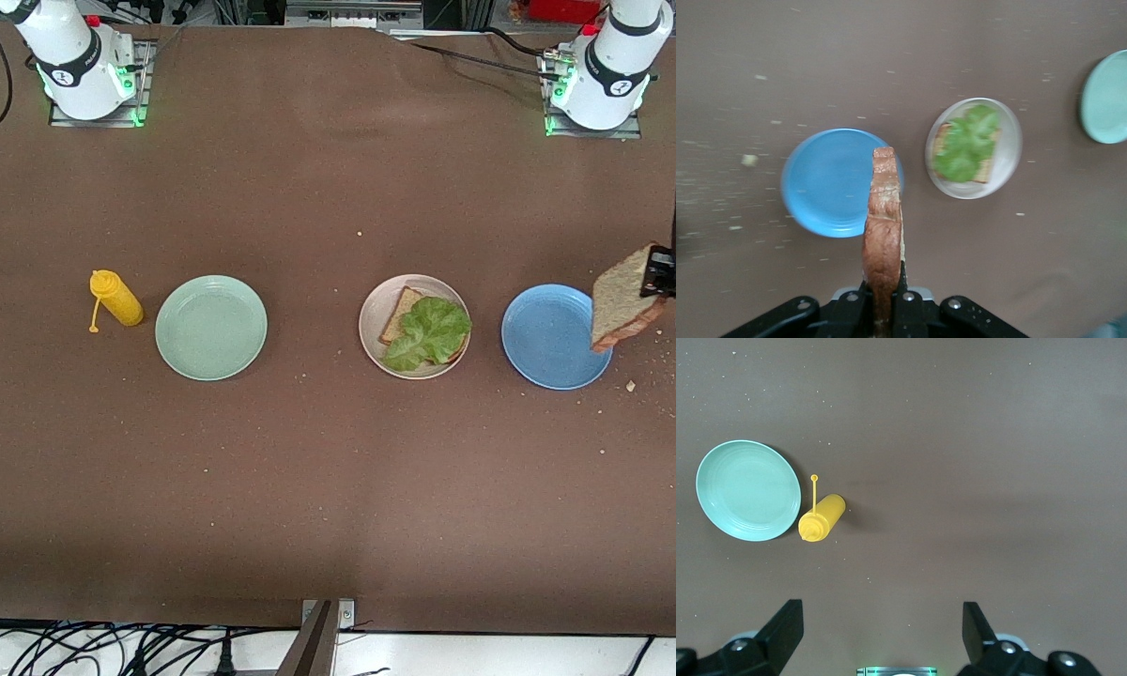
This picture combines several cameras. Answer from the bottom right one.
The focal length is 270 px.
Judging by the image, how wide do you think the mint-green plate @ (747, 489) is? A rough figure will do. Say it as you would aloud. twenty centimetres
